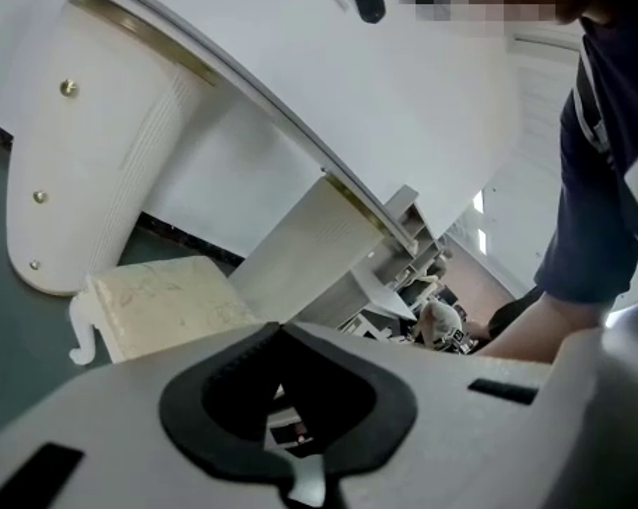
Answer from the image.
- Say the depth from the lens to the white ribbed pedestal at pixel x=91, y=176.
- 233 mm
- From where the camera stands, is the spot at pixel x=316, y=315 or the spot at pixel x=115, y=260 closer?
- the spot at pixel x=115, y=260
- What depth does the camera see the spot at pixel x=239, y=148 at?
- 734 mm
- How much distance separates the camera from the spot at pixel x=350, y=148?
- 938 mm
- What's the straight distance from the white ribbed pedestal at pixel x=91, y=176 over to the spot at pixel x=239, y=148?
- 589 mm
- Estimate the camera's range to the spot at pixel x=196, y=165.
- 701 mm
